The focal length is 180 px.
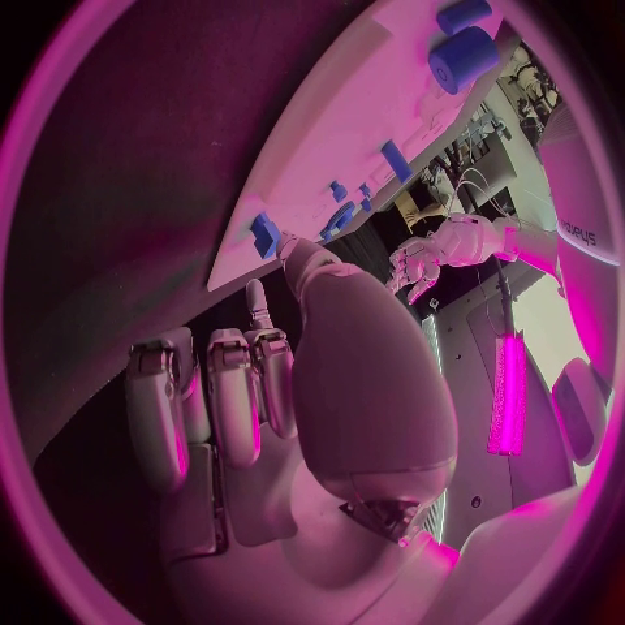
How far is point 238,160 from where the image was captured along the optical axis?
8.4 cm

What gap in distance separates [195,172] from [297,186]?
69 mm

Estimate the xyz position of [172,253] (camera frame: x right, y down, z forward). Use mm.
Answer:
(-95, -33, 99)

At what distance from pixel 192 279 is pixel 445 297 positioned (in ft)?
11.87

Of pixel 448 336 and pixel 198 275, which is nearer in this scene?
pixel 198 275

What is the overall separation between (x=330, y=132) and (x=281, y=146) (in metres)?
0.03

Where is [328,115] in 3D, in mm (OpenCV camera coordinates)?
(11, -83, 69)

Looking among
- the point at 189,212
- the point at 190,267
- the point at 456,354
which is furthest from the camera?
the point at 456,354

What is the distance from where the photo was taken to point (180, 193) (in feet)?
0.23

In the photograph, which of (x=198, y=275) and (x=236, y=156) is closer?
(x=236, y=156)

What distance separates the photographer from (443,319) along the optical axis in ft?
8.06

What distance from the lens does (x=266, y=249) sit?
0.430 feet

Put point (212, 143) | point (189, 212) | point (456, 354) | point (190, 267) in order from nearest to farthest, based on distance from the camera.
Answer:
point (212, 143), point (189, 212), point (190, 267), point (456, 354)

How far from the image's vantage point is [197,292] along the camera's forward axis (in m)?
0.17

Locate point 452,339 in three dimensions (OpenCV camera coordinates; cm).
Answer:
(209.0, 30.8, 202.4)

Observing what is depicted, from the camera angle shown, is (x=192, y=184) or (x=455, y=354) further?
(x=455, y=354)

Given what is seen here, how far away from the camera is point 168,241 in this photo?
0.09 meters

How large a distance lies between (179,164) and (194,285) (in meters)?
0.12

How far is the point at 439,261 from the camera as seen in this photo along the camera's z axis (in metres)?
0.34

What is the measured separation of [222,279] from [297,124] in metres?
0.15

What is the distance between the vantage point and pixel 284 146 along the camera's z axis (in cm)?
8.0

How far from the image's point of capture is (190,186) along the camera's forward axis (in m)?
0.07

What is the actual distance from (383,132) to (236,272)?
19.2 cm
